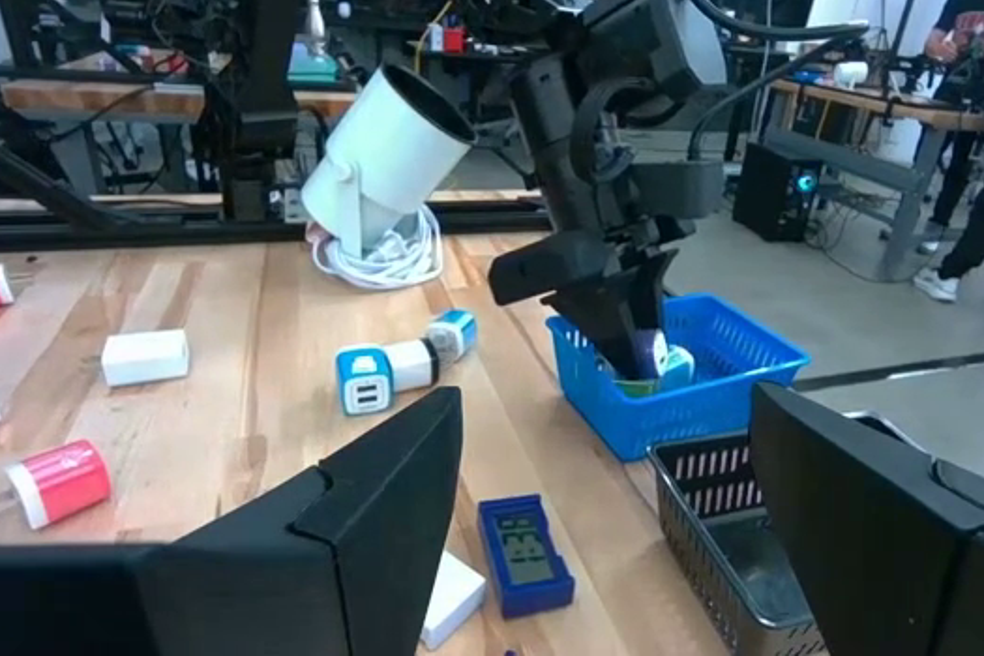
Sweeping sideways from the photo's centre, which direction gets you to the edge without ever passing the blue bin seen at 741,353, left or right? -> left
If only the left half of the picture were blacked out, would the blue bin seen at 741,353 be mostly blacked out too? -> no
